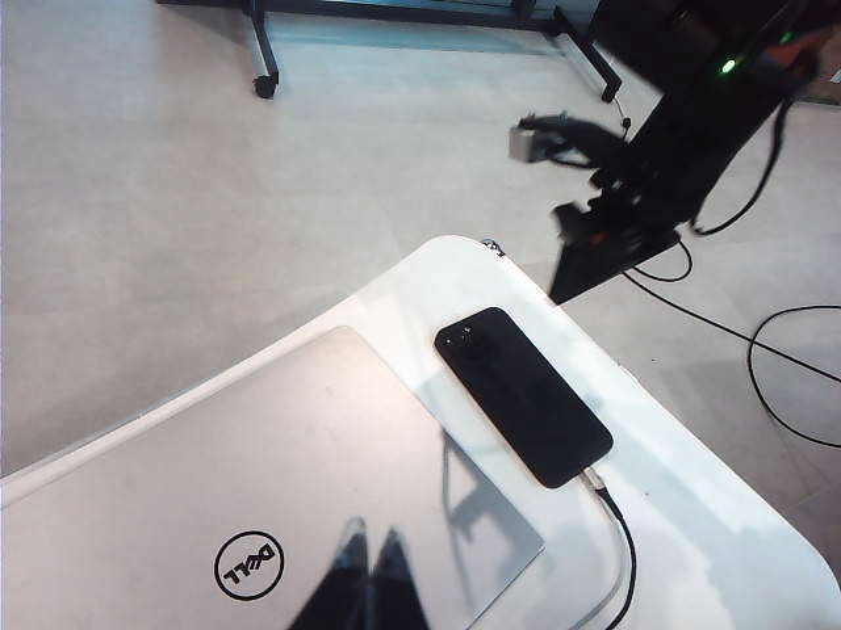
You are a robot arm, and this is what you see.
**Question:** Where in 3D space is the silvery plug, relative to the camera? Use the camera axes x right, y forward, z up and give the answer in cm.
**Answer:** 13.3, 47.2, -12.8

**Question:** If the camera's axes are x right, y forward, z up, what are the coordinates of the black phone relative to the camera, in cm?
**Answer:** 7.9, 49.6, -6.5

